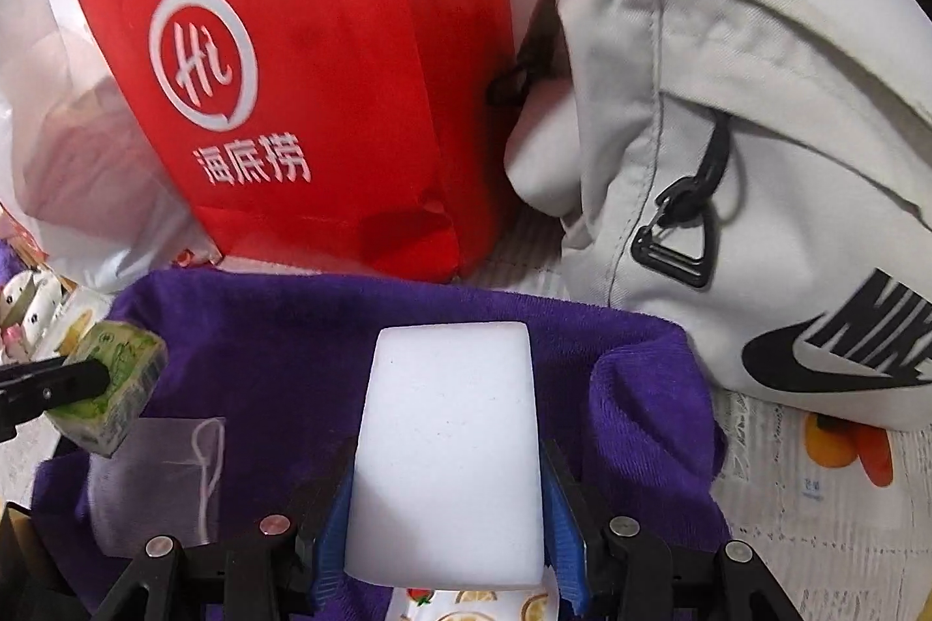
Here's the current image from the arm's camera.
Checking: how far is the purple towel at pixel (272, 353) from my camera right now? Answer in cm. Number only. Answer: 20.9
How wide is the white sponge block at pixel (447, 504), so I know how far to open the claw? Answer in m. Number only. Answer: 0.048
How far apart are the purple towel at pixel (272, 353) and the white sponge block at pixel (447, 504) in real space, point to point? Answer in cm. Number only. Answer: 15.8
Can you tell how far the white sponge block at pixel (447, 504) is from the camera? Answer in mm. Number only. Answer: 90
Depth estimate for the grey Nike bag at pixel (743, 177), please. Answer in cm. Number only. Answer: 9.9
